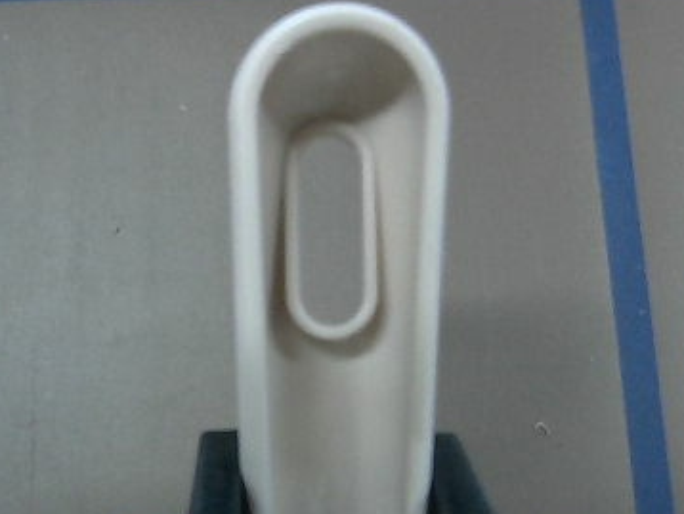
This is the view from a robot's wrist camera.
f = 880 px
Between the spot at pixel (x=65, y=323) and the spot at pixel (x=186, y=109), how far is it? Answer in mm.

69 millimetres.

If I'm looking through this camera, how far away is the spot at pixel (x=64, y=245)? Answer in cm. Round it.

24 centimetres.

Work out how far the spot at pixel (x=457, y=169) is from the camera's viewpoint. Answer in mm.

249 millimetres.

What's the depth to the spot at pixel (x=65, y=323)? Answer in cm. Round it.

23 centimetres.

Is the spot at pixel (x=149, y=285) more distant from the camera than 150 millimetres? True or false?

True.

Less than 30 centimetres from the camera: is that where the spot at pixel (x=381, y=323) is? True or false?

True.

